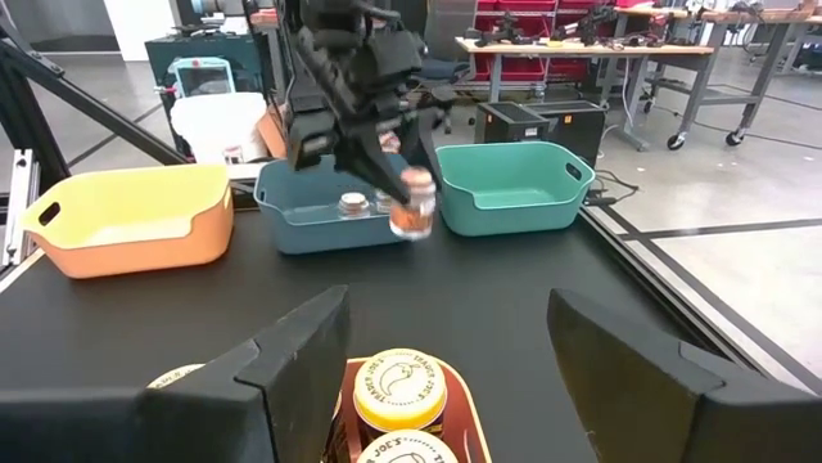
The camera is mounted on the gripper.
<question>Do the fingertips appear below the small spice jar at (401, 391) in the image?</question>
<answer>no</answer>
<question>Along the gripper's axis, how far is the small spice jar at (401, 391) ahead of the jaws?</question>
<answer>3.0 in</answer>
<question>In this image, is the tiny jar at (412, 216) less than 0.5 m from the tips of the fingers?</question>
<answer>yes</answer>
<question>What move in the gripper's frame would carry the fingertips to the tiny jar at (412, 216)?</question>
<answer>left 0.4 in, down 2.7 in, forward 10.9 in</answer>
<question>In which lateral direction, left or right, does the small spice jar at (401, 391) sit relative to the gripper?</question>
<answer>left</answer>
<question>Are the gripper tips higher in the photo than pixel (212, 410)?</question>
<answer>yes</answer>
